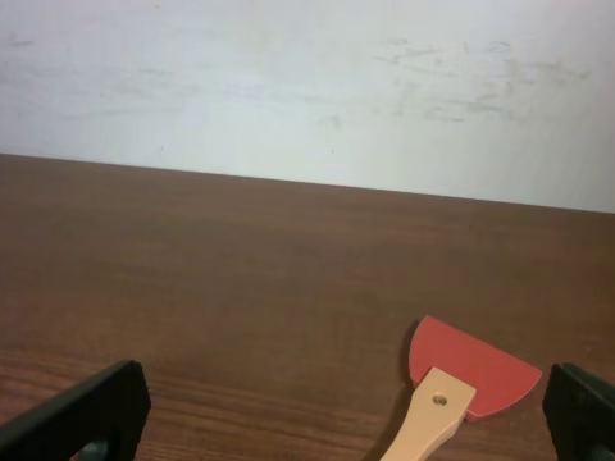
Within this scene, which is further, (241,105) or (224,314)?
(241,105)

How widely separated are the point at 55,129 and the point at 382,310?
601mm

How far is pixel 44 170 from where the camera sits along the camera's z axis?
0.662 m

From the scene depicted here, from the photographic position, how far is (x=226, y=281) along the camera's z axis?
0.422 m

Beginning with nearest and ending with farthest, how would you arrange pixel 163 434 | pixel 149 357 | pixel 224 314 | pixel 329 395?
1. pixel 163 434
2. pixel 329 395
3. pixel 149 357
4. pixel 224 314

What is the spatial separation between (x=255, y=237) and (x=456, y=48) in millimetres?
349

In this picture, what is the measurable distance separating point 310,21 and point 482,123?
0.266m

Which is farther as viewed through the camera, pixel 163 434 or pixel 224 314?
pixel 224 314

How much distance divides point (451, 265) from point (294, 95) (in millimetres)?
320

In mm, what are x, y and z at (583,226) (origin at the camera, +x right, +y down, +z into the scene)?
(377, -6, 535)

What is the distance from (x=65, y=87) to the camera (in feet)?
2.125

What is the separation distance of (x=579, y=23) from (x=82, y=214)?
0.656 m

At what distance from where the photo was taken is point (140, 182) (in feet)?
2.070

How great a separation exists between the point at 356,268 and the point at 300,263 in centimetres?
6.1

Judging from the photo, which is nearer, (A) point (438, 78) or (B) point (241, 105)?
(A) point (438, 78)

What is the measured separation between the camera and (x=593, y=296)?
400 mm

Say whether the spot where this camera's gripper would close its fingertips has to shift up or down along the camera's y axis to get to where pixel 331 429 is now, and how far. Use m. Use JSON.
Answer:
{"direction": "down", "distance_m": 0.098}

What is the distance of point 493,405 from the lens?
0.274m

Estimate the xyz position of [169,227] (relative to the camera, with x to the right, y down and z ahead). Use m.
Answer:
(-0.164, -0.004, 0.516)

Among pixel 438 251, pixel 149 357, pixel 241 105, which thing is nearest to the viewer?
pixel 149 357

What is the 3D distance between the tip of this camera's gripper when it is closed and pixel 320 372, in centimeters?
23.6

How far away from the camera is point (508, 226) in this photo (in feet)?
1.743

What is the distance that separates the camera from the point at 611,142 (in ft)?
1.728

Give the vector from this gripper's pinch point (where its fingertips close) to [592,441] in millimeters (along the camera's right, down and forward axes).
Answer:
(46, 5, -21)

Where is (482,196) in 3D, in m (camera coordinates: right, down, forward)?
(0.260, -0.050, 0.597)

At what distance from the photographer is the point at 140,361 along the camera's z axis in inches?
12.98

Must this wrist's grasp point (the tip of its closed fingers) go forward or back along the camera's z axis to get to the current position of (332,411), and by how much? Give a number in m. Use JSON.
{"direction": "forward", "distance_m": 0.193}
